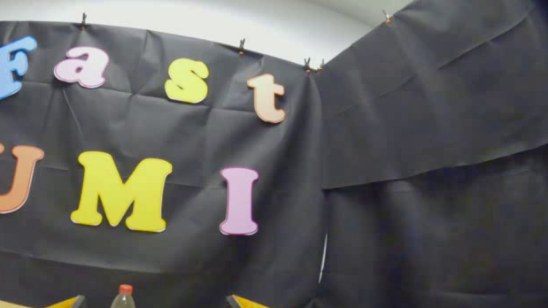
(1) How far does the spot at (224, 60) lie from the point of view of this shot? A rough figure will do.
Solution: 132 cm
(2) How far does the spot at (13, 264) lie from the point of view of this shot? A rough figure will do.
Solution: 59 cm
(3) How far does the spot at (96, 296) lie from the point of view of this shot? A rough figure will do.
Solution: 74 cm
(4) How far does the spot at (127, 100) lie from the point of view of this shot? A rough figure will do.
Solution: 101 cm
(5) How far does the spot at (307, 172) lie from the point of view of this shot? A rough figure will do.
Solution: 129 cm
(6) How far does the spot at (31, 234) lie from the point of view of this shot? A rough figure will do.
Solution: 67 cm
